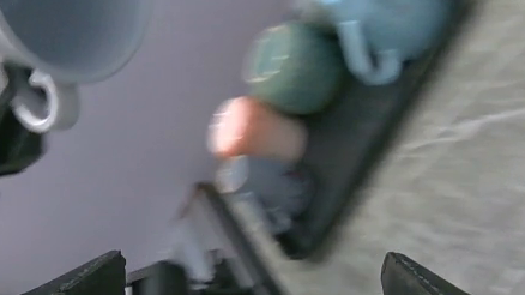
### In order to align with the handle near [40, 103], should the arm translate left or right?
Looks like left.

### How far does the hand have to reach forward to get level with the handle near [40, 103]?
Still 10.5 cm.

